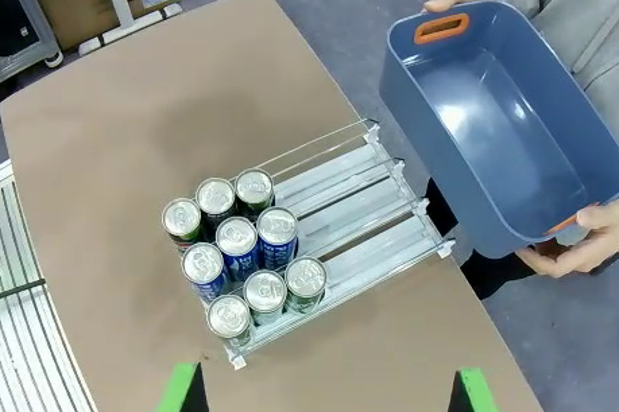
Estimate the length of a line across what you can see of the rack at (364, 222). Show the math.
Physical size ≈ 26.0 cm
Opposite edges: (265, 162), (342, 302)
Size in pixels = √((342 − 265)² + (302 − 162)²) = 160 px
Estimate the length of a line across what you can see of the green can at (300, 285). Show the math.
Physical size ≈ 4.7 cm
Opposite edges: (286, 285), (325, 285)
Size in pixels = 325 − 286 = 39 px
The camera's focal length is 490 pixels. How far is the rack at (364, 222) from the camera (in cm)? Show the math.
Distance = focal length × physical size / size in pixels = 490 × 26.0 / 160 = 79.6 cm
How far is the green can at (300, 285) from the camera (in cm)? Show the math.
Distance = focal length × physical size / size in pixels = 490 × 4.7 / 39 = 59.1 cm
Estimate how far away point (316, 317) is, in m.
0.71
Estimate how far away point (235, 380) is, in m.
0.67
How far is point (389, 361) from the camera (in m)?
0.69
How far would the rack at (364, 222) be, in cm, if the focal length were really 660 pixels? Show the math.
Distance = focal length × physical size / size in pixels = 660 × 26.0 / 160 = 107.2 cm
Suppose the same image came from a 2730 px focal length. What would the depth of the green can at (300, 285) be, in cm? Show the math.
Distance = focal length × physical size / size in pixels = 2730 × 4.7 / 39 = 329.0 cm
